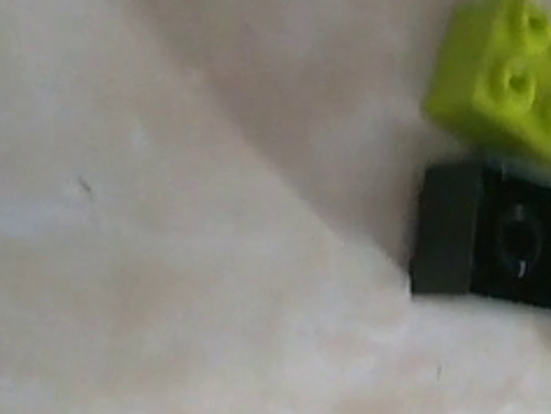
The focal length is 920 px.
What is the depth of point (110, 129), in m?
0.180
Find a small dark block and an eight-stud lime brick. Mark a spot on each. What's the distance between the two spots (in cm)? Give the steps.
Small dark block: pixel (496, 219), depth ≈ 19.6 cm
Eight-stud lime brick: pixel (524, 82), depth ≈ 20.7 cm
Difference in the image plane ≈ 3.2 cm
Depth difference = 20.7 − 19.6 = 1.1 cm
Total distance = √(difference in the image plane² + depth difference²) = √(3.2² + 1.1²) = 3.4 cm
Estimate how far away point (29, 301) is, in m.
0.169
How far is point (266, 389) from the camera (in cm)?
19.0
